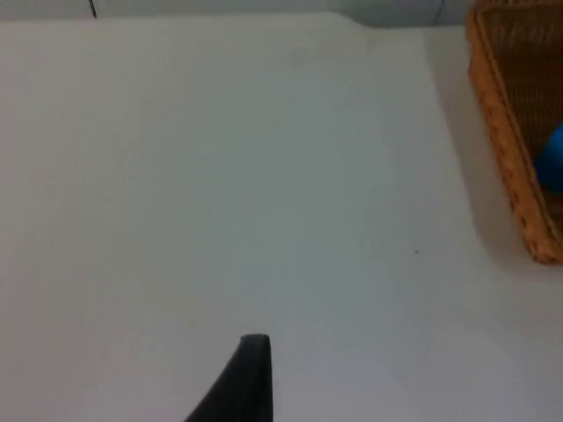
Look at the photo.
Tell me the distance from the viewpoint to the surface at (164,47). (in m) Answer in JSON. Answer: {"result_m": 0.592}
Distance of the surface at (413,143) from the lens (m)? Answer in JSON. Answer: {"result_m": 0.559}
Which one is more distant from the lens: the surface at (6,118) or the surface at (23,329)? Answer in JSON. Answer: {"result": "surface at (6,118)"}
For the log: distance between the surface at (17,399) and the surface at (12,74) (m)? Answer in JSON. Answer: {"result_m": 0.329}
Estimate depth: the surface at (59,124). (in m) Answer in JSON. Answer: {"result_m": 0.534}
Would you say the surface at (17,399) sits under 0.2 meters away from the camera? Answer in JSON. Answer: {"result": false}
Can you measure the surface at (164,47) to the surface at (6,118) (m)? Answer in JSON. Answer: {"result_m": 0.177}
